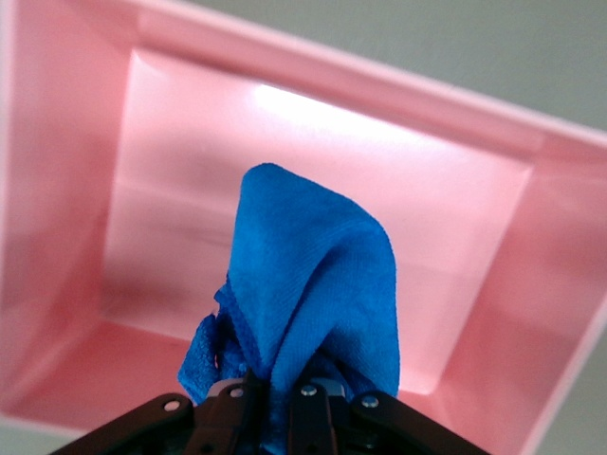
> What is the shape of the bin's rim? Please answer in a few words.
Roughly rectangular
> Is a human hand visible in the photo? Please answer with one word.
No
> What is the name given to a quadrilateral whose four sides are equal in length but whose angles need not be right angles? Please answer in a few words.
A rhombus
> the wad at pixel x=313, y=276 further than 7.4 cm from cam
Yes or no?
yes
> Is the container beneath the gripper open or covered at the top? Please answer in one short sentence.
The container is open at the top.
